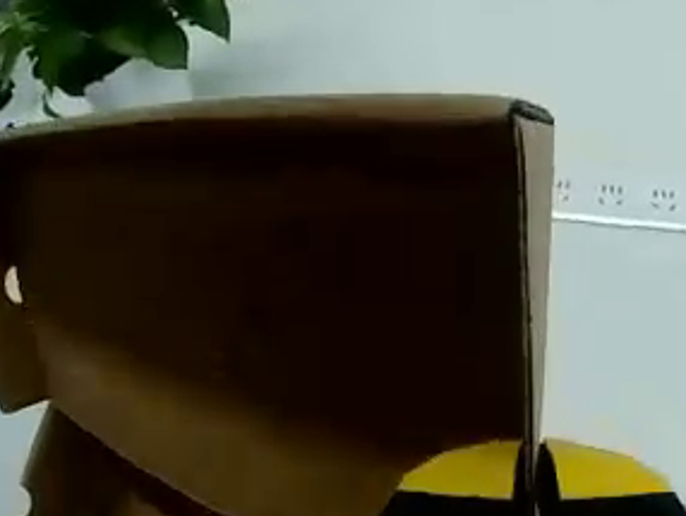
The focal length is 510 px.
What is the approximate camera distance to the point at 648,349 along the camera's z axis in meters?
0.26

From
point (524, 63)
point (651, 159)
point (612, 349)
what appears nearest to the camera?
point (612, 349)

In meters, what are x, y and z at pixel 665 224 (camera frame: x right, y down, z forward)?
(0.229, -0.022, 0.309)

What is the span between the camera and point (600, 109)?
1.352ft

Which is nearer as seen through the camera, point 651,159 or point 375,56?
point 651,159

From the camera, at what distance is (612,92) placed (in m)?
0.42

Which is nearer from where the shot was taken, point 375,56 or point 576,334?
point 576,334

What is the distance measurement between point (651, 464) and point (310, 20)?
786 millimetres

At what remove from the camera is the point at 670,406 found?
0.767ft

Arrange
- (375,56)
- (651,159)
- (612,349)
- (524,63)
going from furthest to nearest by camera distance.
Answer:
(375,56)
(524,63)
(651,159)
(612,349)

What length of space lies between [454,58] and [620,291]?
1.210 feet

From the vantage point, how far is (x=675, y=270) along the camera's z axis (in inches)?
11.19

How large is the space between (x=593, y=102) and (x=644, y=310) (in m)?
0.24

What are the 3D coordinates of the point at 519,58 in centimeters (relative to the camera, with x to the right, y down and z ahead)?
(18.8, -22.4, 50.9)

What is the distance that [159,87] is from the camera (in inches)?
23.89

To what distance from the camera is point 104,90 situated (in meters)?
0.56

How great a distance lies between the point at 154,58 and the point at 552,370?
1.685 feet

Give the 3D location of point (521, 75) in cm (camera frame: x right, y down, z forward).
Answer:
(18.2, -19.5, 48.6)

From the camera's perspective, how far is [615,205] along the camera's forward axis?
33.7 centimetres

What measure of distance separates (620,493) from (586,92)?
17.95 inches

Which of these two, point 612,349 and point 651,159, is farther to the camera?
point 651,159

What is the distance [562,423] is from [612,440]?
31 mm

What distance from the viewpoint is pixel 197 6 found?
554 mm
